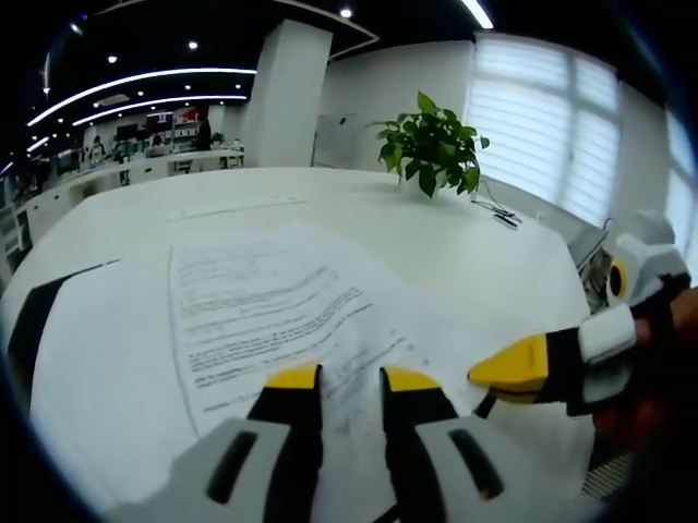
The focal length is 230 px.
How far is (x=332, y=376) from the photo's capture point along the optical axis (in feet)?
0.382

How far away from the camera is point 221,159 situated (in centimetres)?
383.2

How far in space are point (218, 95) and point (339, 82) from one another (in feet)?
14.108

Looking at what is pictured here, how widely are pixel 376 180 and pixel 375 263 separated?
77.4 cm

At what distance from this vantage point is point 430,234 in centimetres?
39.6

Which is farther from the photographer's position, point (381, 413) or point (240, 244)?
point (240, 244)

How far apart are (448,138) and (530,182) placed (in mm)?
1707

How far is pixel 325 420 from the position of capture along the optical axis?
92 mm

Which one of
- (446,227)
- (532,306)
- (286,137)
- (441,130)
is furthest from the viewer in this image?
(286,137)

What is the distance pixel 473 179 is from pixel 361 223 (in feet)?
1.826

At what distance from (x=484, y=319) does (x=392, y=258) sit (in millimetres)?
134

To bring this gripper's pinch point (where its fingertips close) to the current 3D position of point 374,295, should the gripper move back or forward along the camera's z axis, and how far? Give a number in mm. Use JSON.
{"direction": "forward", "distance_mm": 75}

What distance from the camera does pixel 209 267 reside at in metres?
0.186

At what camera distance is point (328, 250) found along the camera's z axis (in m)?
0.254

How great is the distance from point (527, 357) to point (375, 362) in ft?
0.287

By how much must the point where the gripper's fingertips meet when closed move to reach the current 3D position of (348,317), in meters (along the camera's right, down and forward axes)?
(-0.006, -0.018, 0.047)

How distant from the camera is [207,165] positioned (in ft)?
12.034

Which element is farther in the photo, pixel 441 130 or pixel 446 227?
pixel 441 130

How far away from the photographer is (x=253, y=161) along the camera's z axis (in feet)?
7.834

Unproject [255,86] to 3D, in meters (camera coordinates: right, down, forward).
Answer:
(-1.237, -2.252, 2.126)

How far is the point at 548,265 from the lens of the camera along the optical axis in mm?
397

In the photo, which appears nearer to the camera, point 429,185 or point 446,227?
point 446,227

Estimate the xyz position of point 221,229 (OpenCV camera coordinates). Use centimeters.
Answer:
(-18.4, -4.5, 28.6)

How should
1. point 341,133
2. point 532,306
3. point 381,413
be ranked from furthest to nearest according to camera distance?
point 341,133, point 532,306, point 381,413

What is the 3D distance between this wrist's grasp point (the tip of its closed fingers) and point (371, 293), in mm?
84

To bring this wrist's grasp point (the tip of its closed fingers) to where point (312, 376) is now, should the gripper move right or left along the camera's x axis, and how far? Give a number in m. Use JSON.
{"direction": "left", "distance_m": 0.023}

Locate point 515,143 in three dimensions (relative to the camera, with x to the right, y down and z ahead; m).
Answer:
(1.560, -1.126, 1.559)
